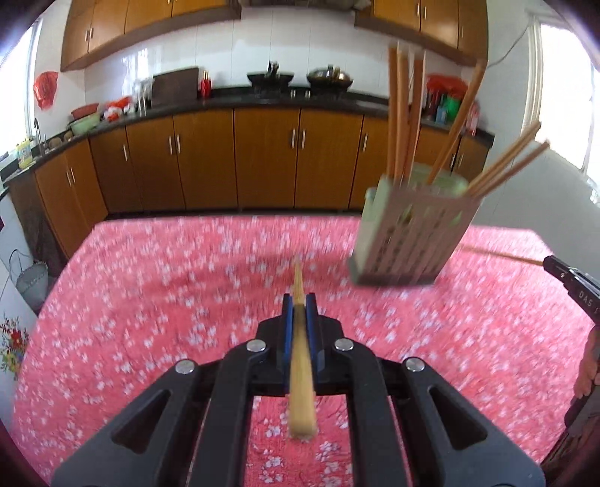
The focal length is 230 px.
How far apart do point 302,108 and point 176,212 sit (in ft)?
3.599

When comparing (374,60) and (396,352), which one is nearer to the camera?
(396,352)

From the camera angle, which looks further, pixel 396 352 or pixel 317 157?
pixel 317 157

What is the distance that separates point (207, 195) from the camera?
140.0cm

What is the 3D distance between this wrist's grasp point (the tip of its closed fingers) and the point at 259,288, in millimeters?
139

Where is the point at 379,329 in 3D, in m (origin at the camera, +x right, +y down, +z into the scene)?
(0.087, 0.091, 0.225)

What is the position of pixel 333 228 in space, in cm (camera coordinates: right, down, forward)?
(5.5, -2.6, 36.4)

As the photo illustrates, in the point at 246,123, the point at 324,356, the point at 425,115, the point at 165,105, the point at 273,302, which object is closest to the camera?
the point at 324,356

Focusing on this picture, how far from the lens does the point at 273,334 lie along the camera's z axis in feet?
0.270

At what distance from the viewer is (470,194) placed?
187 mm

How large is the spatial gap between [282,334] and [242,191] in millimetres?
1433

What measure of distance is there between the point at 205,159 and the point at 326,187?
2.547 feet

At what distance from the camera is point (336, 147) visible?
1.272m

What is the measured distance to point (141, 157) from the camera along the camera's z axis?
3.800 feet

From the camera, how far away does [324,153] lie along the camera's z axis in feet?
4.241

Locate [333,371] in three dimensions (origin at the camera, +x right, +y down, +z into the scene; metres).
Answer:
(0.011, 0.040, 0.063)

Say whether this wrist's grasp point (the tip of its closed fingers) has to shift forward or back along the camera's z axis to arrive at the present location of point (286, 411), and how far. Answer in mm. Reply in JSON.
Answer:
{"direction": "forward", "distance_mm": 25}

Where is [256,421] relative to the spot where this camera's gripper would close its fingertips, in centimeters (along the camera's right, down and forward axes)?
(-3.4, 11.0, 1.6)

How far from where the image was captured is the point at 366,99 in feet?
5.020

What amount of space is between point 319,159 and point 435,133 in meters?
0.822

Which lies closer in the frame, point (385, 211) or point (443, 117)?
point (385, 211)

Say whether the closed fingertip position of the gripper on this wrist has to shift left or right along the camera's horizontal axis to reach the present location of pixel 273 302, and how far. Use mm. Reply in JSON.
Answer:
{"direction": "left", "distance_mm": 28}

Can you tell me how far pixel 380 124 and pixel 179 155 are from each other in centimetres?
123.2

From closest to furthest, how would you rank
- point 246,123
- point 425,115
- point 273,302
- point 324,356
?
point 324,356 → point 273,302 → point 246,123 → point 425,115

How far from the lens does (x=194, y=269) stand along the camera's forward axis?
0.274 m

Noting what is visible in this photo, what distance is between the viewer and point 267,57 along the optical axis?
1286 millimetres
